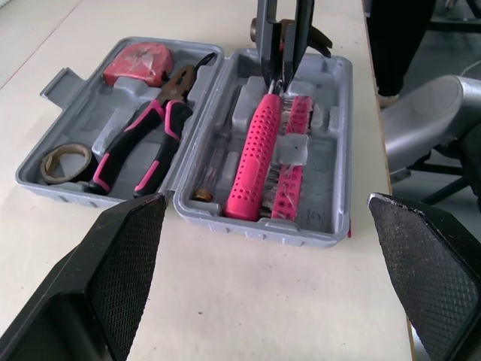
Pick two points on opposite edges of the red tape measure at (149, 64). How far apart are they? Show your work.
Physical size ≈ 6.4 cm
Opposite edges: (109, 63), (173, 65)
Apparent size = √((173 − 109)² + (65 − 63)²) = 64 px
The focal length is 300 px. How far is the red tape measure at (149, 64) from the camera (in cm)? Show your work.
Depth = focal length × physical size ÷ apparent size = 300 × 6.4 ÷ 64 = 30.0 cm
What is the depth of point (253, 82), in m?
0.279
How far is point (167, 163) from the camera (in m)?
0.230
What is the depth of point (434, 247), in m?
0.068
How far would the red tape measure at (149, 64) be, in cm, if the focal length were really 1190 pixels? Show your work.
Depth = focal length × physical size ÷ apparent size = 1190 × 6.4 ÷ 64 = 119.0 cm
